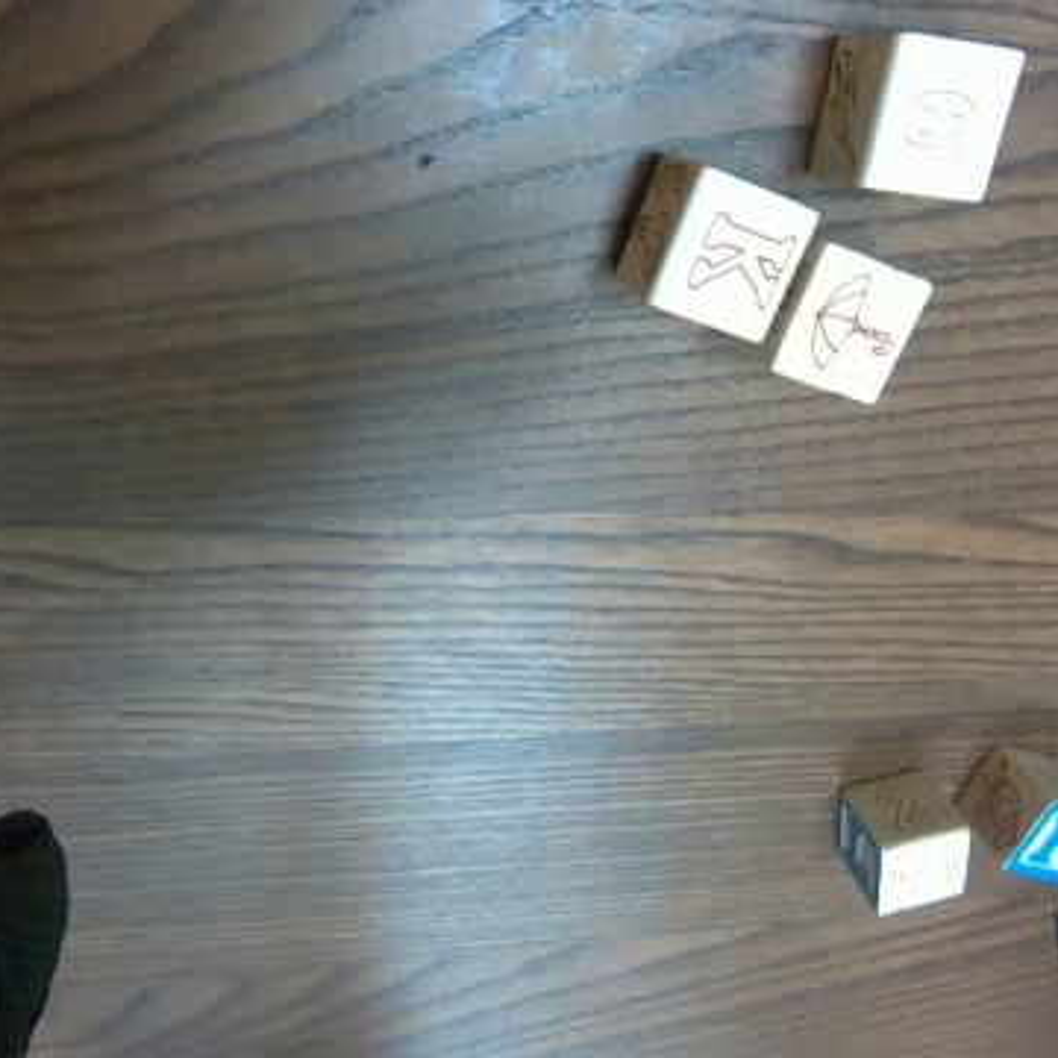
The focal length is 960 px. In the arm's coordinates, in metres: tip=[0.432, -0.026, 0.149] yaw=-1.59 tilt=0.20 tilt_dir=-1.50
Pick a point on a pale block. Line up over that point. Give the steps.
Pale block: at (718, 233)
Spot straight below the gripper: (422, 403)
Offset right in the image ≈ 0.061 m
Offset up in the image ≈ 0.043 m
Image right, in the arm's axes = (cos(yaw), sin(yaw)) = (cos(-1.59), sin(-1.59)) = (-0.019, -1.000)
Image up, in the arm's axes = (-sin(yaw), cos(yaw)) = (1.000, -0.019)
Move = offset right × image right + offset up × image up = 0.061 × (-0.019, -1.000) + 0.043 × (1.000, -0.019) = (0.042, -0.062) m
New position = tip + move = (0.432, -0.026) + (0.042, -0.062) = (0.474, -0.088) m
Length of the move = √(0.042² + (-0.062)²) = 0.075 m
Lined up already (within 0.02 m)? 0.075 ≥ 0.02, so no
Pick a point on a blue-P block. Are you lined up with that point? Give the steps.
Blue-P block: at (1038, 841)
Spot straight below the gripper: (422, 403)
Offset right in the image ≈ 0.188 m
Offset up in the image ≈ -0.146 m
Image right, in the arm's axes = (cos(yaw), sin(yaw)) = (cos(-1.59), sin(-1.59)) = (-0.019, -1.000)
Image up, in the arm's axes = (-sin(yaw), cos(yaw)) = (1.000, -0.019)
Move = offset right × image right + offset up × image up = 0.188 × (-0.019, -1.000) + (-0.146) × (1.000, -0.019) = (-0.150, -0.185) m
New position = tip + move = (0.432, -0.026) + (-0.150, -0.185) = (0.282, -0.211) m
Length of the move = √((-0.150)² + (-0.185)²) = 0.238 m
Lined up (within 0.02 m)? 0.238 ≥ 0.02, so no
